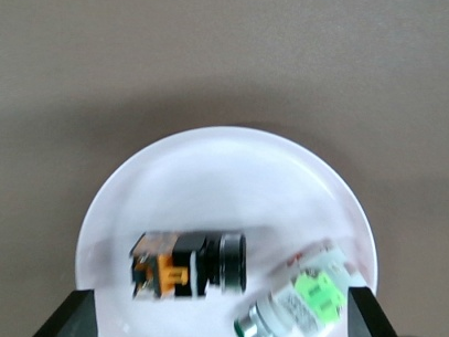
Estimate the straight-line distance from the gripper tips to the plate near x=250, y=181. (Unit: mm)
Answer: Approximately 109 mm
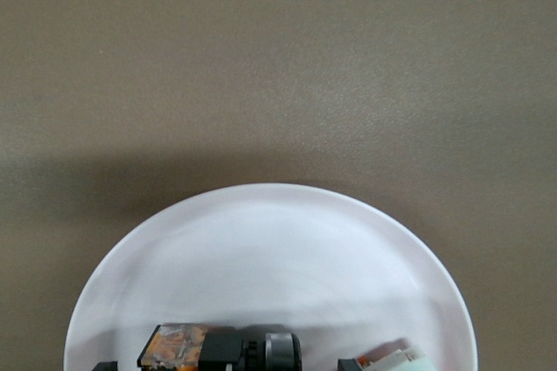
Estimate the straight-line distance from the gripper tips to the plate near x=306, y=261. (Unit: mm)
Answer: Approximately 58 mm
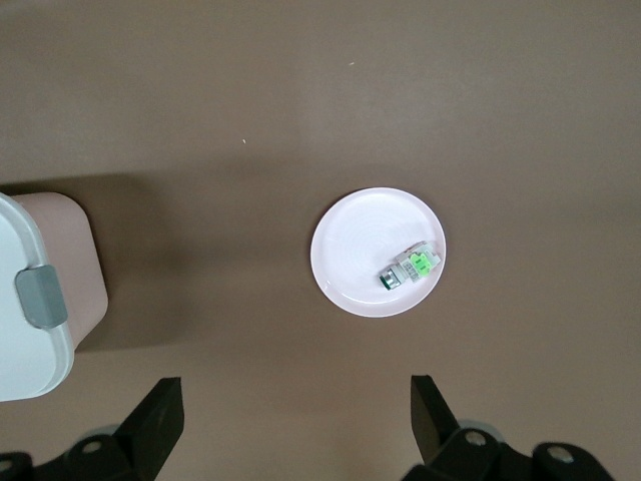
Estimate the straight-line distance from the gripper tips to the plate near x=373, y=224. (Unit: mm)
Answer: Approximately 387 mm
